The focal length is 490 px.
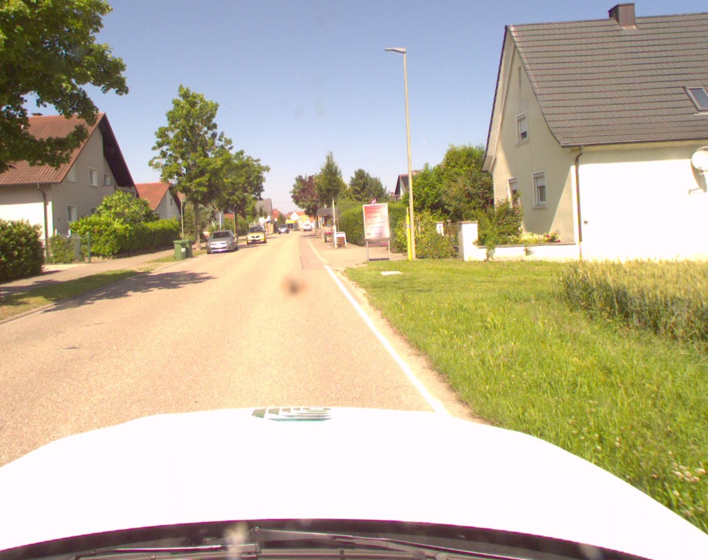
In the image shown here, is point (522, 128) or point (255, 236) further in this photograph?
point (255, 236)

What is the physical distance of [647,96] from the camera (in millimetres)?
19790

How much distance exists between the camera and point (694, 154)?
18.9m

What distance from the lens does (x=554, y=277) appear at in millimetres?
9336

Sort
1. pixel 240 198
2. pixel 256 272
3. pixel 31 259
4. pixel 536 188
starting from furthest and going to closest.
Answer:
pixel 240 198 → pixel 536 188 → pixel 31 259 → pixel 256 272

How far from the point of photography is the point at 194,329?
7143 mm

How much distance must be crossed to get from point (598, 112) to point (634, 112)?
1.28 m

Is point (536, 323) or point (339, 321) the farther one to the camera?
point (339, 321)

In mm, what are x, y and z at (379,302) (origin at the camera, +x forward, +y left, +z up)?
(9132, -399, -384)

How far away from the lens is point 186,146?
31741 mm

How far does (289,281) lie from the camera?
1330cm

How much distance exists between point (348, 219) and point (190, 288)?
22945mm

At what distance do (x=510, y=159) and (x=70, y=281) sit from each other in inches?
774

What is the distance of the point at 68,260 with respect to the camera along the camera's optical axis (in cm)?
2335

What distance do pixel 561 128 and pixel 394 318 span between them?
47.6 feet

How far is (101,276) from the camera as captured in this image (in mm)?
16687

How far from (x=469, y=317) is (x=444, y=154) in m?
25.4

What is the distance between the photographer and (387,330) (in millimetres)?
7285

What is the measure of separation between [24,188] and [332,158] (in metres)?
18.5

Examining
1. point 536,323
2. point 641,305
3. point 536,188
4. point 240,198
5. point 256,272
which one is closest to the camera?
point 536,323

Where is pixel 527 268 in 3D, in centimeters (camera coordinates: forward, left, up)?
(1641, -532, 42)

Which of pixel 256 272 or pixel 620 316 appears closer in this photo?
pixel 620 316

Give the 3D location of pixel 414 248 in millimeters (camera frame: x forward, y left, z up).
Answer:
(19399, -2220, 1250)
